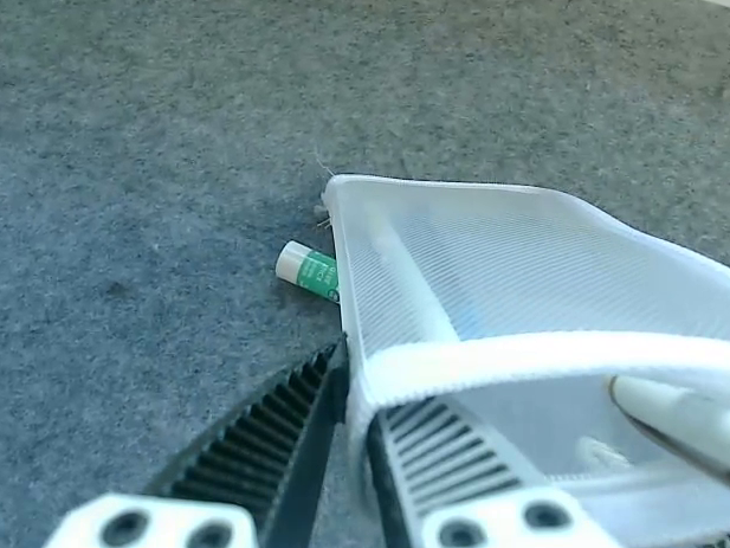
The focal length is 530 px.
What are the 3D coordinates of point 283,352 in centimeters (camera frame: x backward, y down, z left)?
(-26.4, 3.8, 4.0)

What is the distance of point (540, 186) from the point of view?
1.051 feet

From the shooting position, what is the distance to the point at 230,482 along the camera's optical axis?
8.8 cm

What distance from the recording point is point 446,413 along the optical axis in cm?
10.6

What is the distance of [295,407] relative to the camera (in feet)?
0.37

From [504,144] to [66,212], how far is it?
0.26 m

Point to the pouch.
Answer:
(519, 265)

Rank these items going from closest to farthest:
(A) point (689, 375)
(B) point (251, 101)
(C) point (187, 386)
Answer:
(A) point (689, 375) < (C) point (187, 386) < (B) point (251, 101)

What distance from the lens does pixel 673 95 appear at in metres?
0.36

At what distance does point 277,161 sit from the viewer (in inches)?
12.54

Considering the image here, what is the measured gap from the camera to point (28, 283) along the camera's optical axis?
27.4cm

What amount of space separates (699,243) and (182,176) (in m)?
0.30

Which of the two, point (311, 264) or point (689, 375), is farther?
point (311, 264)

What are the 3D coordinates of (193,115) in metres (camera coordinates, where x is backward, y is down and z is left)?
(-0.331, -0.098, 0.107)

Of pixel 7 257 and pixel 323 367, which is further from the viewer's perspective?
pixel 7 257

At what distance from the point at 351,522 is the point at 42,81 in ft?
1.05

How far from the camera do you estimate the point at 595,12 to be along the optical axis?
1.311ft

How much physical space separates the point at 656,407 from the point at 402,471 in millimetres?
73
